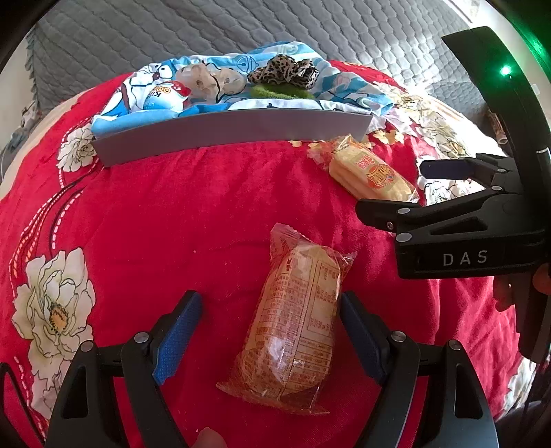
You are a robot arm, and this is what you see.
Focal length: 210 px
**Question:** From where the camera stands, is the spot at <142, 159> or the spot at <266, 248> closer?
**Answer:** The spot at <266, 248>.

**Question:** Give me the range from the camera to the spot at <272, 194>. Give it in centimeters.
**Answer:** About 15.7 cm.

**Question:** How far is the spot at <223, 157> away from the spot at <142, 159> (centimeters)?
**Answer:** About 8.7 cm.

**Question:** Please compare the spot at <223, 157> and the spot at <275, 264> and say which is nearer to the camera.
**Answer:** The spot at <275, 264>.

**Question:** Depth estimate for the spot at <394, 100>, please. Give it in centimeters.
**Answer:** About 28.7 cm.

